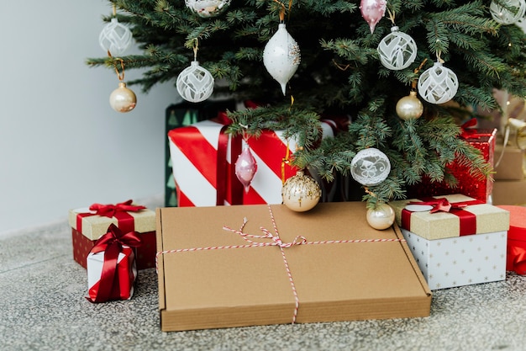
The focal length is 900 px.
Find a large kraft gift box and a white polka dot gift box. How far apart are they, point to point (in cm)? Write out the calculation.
Large kraft gift box: at (281, 268), depth ≈ 134.0 cm
White polka dot gift box: at (454, 239), depth ≈ 140.3 cm
Offset in the image plane ≈ 27.5 cm
Depth offset = 140.3 - 134.0 = 6.3 cm
Distance = √(offset in the image plane² + depth offset²) = √(27.5² + 6.3²) = 28.2 cm
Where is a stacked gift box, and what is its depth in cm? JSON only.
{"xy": [218, 163], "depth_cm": 158.3}
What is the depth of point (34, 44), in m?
1.736
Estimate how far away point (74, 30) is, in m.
1.808
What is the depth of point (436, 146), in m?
1.451
